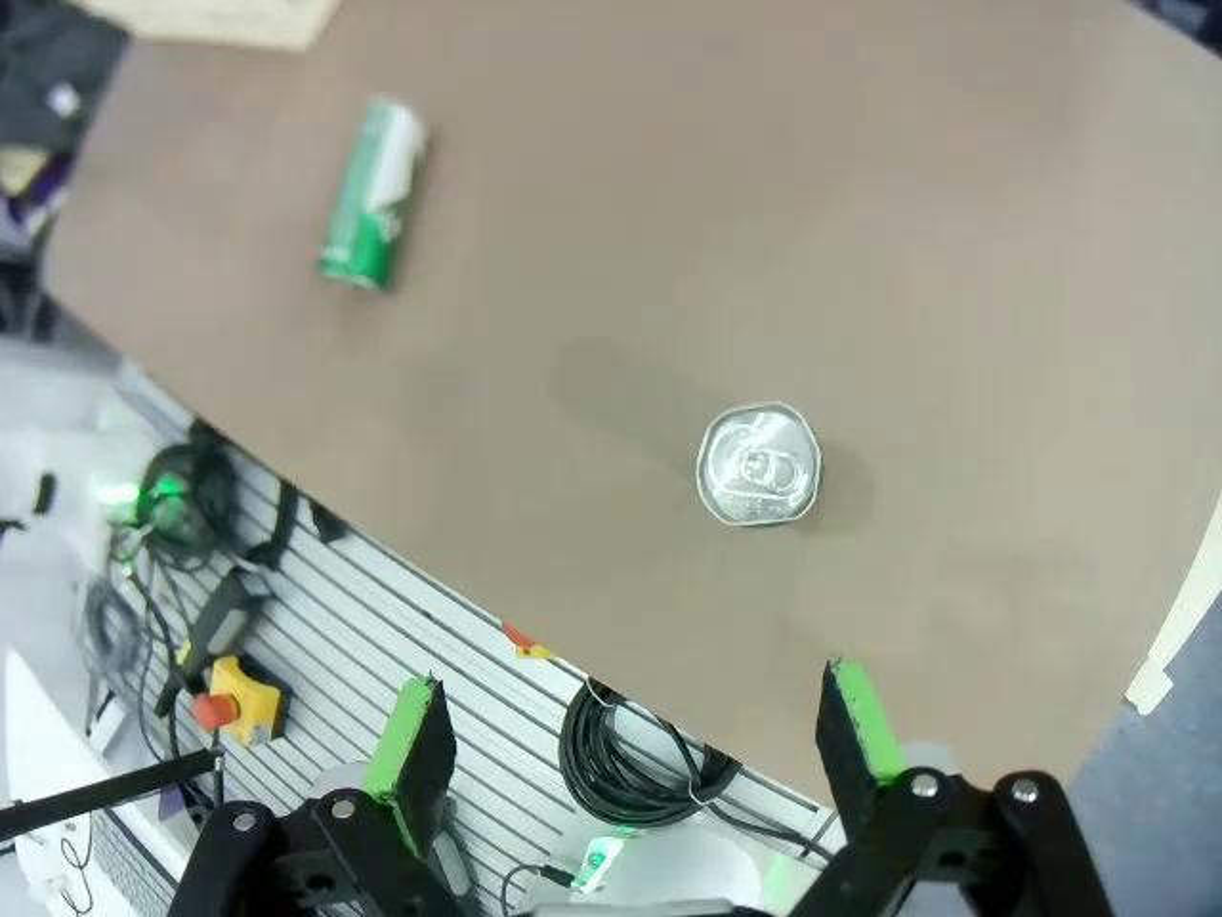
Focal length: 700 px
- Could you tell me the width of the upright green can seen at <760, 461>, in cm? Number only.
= 4.9
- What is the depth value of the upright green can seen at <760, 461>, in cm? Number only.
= 26.3
